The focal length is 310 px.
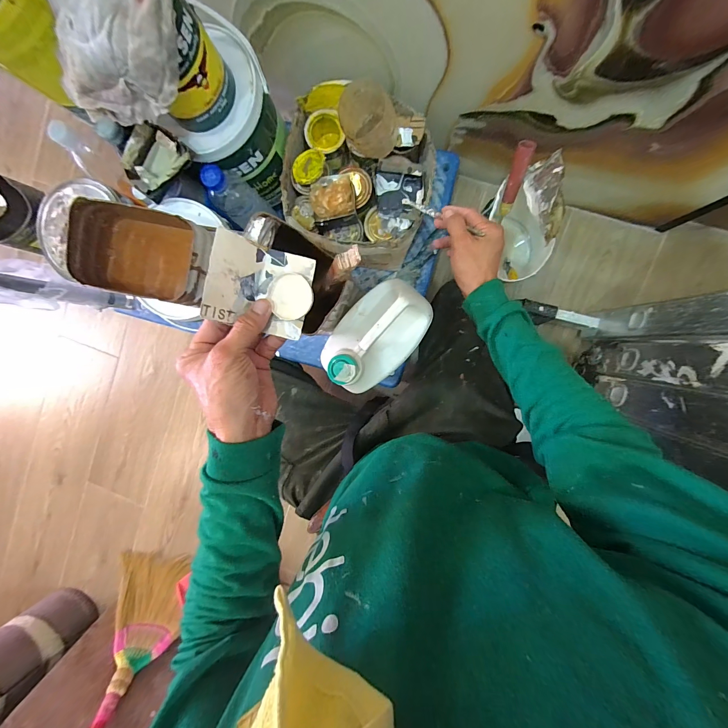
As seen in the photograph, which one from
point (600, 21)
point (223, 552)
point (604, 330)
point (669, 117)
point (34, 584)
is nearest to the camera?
point (223, 552)

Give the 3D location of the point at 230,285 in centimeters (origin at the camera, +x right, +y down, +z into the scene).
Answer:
(-11.5, -6.8, 27.1)

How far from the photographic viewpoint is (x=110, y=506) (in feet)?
2.89

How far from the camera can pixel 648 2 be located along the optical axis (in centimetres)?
31.7

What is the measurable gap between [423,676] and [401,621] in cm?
3.5

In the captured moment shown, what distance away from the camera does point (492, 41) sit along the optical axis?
0.43 meters

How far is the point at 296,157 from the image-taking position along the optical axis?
0.54 m

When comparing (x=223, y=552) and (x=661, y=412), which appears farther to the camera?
(x=661, y=412)

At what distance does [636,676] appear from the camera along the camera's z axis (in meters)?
0.14

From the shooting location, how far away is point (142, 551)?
89.2cm

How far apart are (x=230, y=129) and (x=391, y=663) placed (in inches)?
23.38

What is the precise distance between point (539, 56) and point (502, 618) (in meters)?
0.61

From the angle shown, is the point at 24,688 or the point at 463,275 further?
the point at 24,688

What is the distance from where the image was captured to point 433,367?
0.56 meters

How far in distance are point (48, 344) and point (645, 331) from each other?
155.9 cm

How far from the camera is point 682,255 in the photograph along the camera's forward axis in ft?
2.25

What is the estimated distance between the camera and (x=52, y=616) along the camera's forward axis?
807mm

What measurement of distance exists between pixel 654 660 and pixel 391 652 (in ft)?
0.43

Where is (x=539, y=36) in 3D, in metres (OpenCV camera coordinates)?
(0.215, -0.400, 0.385)

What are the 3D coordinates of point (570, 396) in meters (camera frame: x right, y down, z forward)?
(0.228, 0.036, 0.348)

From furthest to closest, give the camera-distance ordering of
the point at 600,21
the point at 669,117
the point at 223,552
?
the point at 669,117, the point at 600,21, the point at 223,552

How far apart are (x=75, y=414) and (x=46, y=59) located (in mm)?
855
